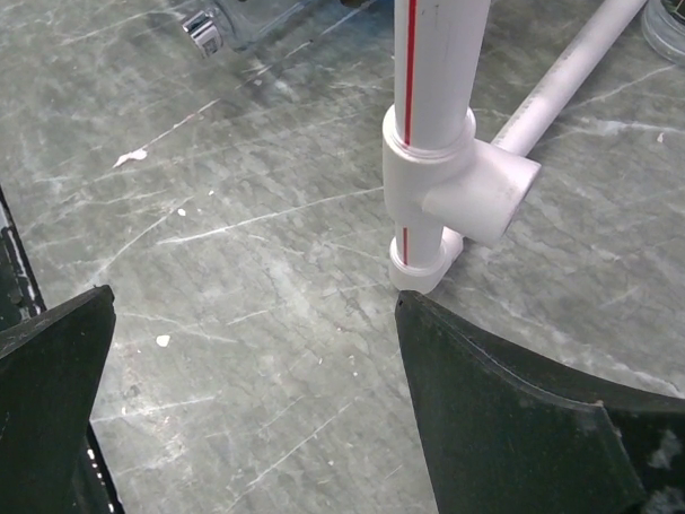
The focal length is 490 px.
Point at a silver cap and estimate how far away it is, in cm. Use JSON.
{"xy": [200, 27], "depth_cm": 37.5}
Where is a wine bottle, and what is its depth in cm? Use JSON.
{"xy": [233, 22], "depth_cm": 37.6}
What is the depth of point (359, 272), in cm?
34.9
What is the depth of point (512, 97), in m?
0.384
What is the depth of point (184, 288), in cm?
37.4
